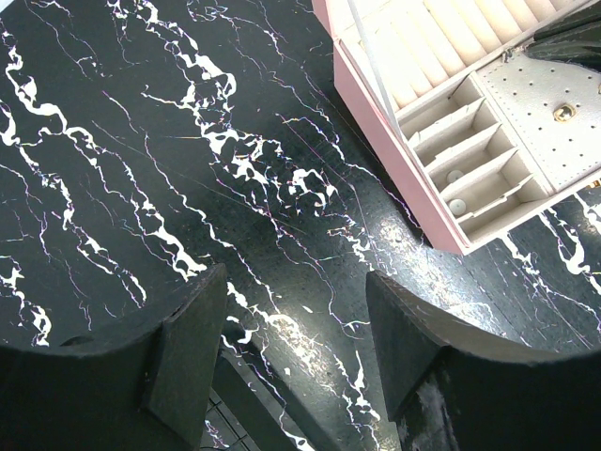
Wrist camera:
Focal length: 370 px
The 3D distance between pixel (537,29) and pixel (115,273) comes to 39.2cm.
In this image, pixel (557,204) is behind pixel (515,36) by roughly 6.1cm.
In this photo, of pixel (115,273) and pixel (537,29), the more distant one is pixel (115,273).
The distance between the lens and pixel (382,404) is 32.3cm.
From the camera's viewpoint, the farther of pixel (476,32) and pixel (50,127) is pixel (50,127).
A straight line from pixel (382,404) to pixel (515,36) would be 30.8cm long.
The distance from pixel (50,127) to pixel (557,204) is 47.2cm.
